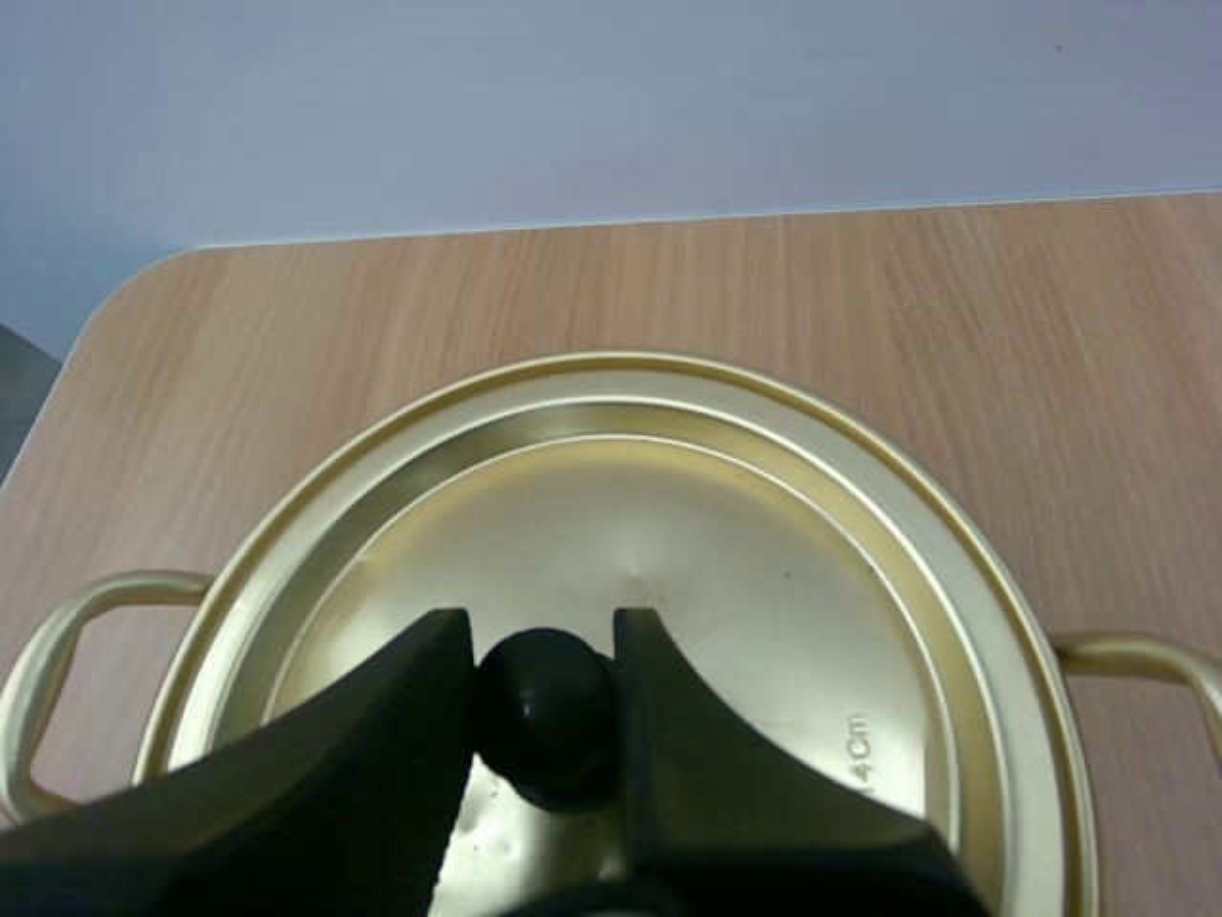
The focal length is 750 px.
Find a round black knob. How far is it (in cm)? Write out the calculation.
Position in the image: (548, 717)
Edges: (546, 629), (546, 810)
Apparent size = 810 - 629 = 181 px
Physical size: about 2.8 cm
Depth = focal length * physical size / apparent size = 750 * 2.8 / 181 = 11.6 cm
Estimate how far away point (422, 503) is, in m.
0.149
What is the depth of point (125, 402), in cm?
26.1
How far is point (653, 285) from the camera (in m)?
0.249
